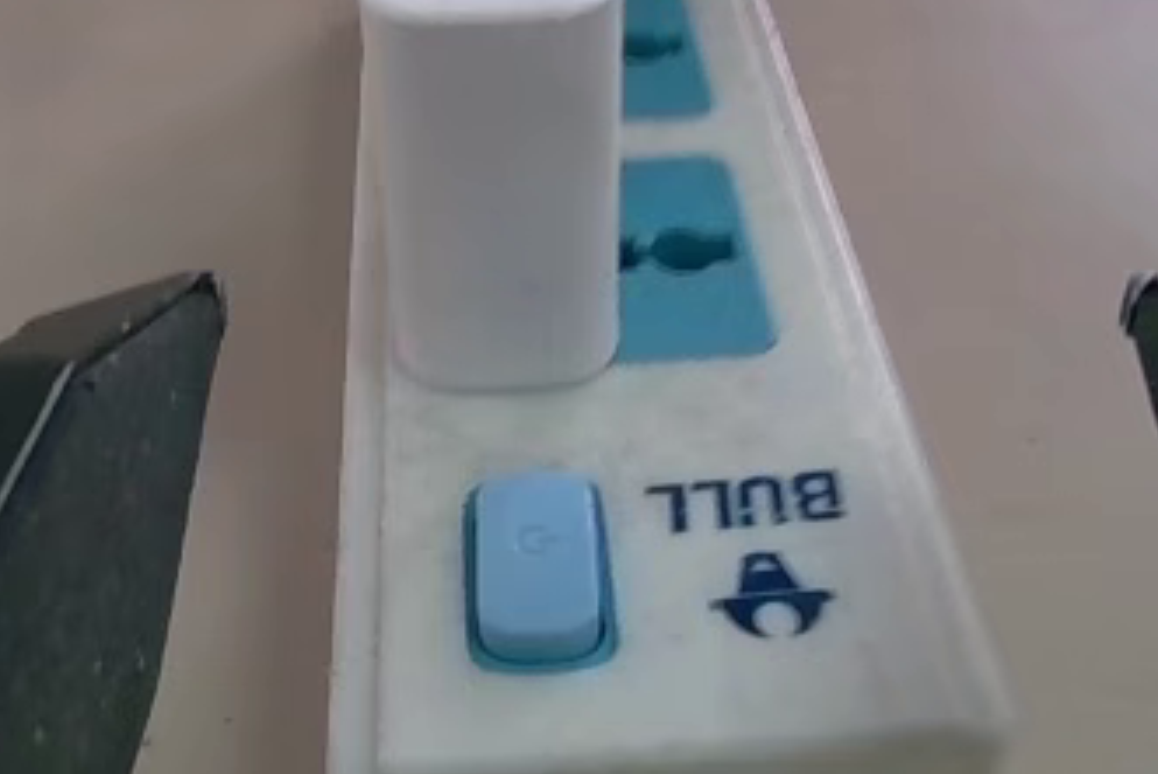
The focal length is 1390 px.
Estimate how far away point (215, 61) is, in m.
0.232
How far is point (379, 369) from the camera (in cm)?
14.4
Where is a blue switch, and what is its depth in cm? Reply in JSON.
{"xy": [533, 565], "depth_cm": 11.9}
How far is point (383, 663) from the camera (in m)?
0.116
